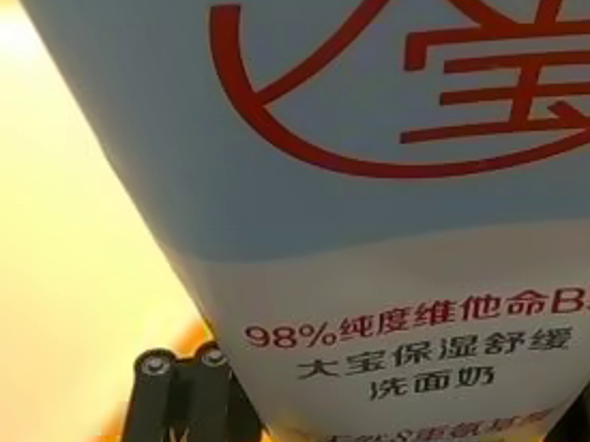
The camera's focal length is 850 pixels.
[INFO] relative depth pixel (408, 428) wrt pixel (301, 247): 1.4 inches
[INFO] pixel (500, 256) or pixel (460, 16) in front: Pixel (460, 16)
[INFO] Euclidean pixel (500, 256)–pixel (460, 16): 1.3 inches
